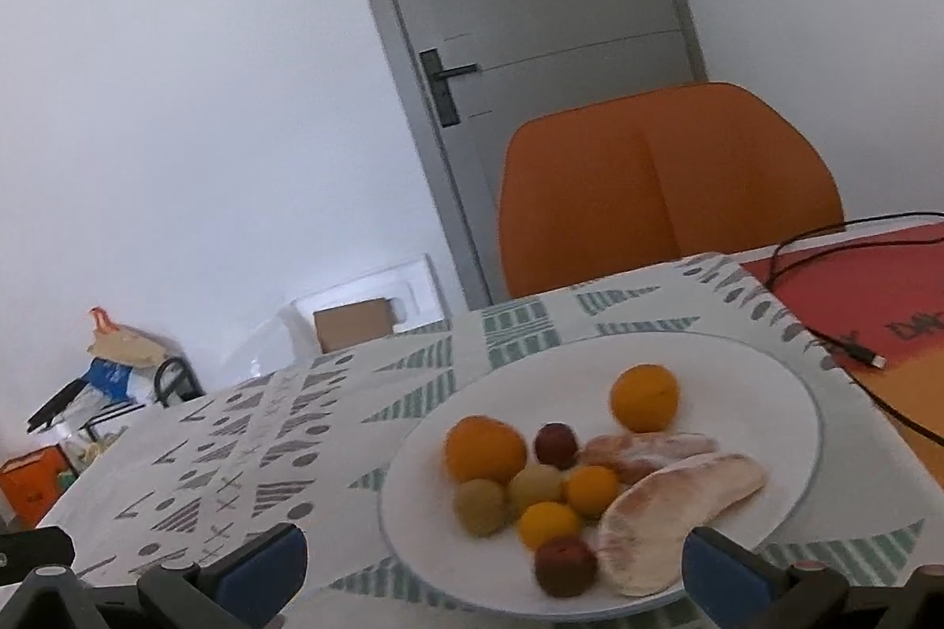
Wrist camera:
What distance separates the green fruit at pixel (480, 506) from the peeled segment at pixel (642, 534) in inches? The actual distance between the green fruit at pixel (480, 506) and the peeled segment at pixel (642, 534) is close to 3.1 in.
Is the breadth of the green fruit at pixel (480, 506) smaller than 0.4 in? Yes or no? no
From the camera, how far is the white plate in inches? From the viewpoint of this photo, the white plate is 10.9 in away.
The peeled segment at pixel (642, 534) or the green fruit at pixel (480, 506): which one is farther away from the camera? Of the two, the peeled segment at pixel (642, 534) and the green fruit at pixel (480, 506), the farther is the green fruit.
